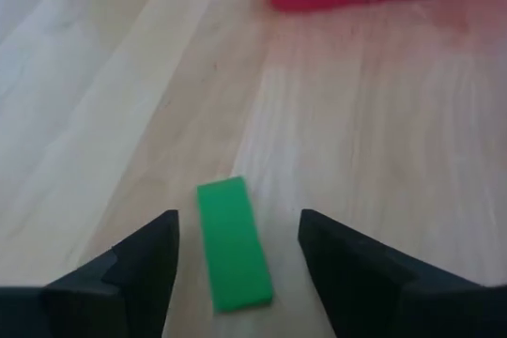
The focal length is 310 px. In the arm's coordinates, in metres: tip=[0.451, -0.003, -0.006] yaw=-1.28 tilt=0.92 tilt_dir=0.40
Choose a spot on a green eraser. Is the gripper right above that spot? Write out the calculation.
Green eraser: pixel (234, 246)
Where the gripper would land: (242, 224)
Error right in the image ≈ -0.004 m
Error up in the image ≈ -0.009 m
Image right, in the arm's axes = (cos(yaw), sin(yaw)) = (cos(-1.28), sin(-1.28)) = (0.287, -0.958)
Image up, in the arm's axes = (-sin(yaw), cos(yaw)) = (0.958, 0.287)
Move = error right × image right + error up × image up = -0.004 × (0.287, -0.958) + (-0.009) × (0.958, 0.287) = (-0.010, 0.001) m
Goal = tip + move = (0.451, -0.003) + (-0.010, 0.001) = (0.441, -0.002) m
Length of the move = √((-0.010)² + 0.001²) = 0.010 m
Lined up (within 0.02 m)? 0.010 < 0.02, so yes
